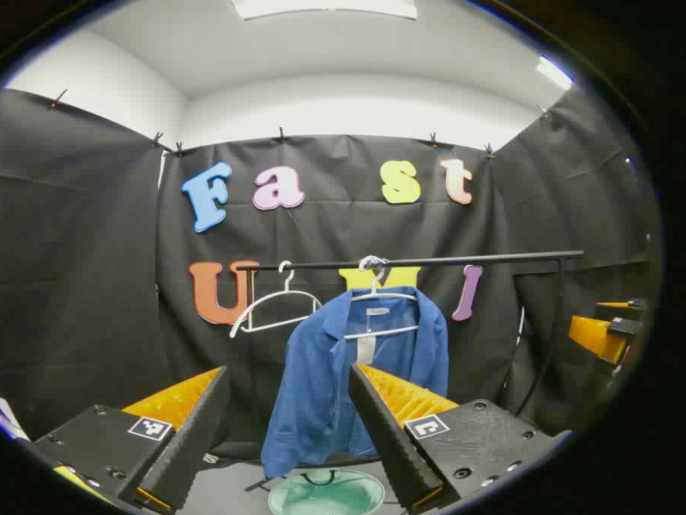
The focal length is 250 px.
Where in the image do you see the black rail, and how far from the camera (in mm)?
[413, 261], 455 mm

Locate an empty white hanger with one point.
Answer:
(274,306)

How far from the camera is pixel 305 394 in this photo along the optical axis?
0.43 m

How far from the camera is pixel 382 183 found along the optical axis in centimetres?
97.7

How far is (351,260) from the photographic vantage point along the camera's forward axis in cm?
89.3

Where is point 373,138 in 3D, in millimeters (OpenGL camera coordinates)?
(170, 630, -1012)

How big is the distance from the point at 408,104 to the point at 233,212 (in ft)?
4.32

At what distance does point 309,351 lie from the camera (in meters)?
0.44

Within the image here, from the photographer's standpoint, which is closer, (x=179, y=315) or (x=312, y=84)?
(x=179, y=315)

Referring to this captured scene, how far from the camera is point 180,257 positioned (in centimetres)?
81.8

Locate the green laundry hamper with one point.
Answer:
(327, 498)

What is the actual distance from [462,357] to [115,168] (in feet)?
5.55

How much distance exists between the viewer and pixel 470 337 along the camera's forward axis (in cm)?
90.2

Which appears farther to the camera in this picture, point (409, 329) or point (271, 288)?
point (271, 288)

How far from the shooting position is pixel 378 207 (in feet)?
3.13

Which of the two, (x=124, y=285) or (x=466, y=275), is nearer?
(x=124, y=285)

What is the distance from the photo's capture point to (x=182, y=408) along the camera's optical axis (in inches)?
2.87

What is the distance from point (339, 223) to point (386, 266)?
0.48m

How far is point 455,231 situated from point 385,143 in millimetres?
550

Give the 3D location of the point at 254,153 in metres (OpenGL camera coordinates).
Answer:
(-0.369, 0.533, -0.932)

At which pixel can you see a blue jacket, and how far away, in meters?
(337, 373), 0.386 meters
